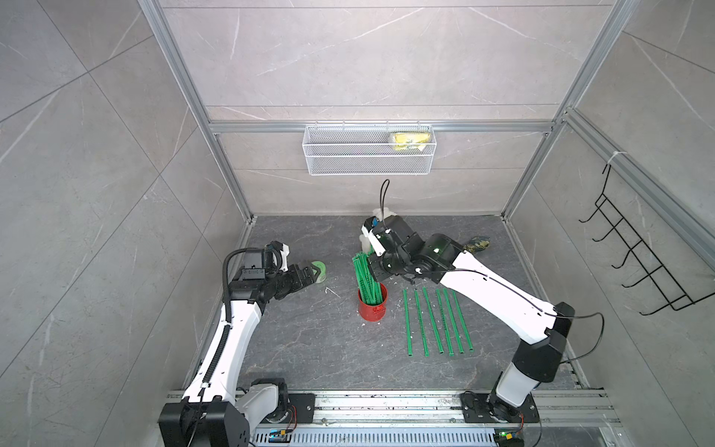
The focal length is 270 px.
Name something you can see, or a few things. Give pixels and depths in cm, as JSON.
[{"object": "white wire mesh basket", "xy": [406, 149], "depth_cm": 90.8}, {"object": "small green lidded jar", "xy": [320, 265], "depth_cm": 100.3}, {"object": "red cylindrical container", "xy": [372, 313], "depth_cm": 85.3}]
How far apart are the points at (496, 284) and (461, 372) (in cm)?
48.4
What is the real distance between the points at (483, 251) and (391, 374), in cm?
59.9
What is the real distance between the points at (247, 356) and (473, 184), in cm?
106.4
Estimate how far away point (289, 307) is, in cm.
94.7
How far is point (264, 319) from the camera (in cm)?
92.2
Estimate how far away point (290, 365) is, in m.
0.83
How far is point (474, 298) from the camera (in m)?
0.48
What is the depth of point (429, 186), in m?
1.16
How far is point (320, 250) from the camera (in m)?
1.11
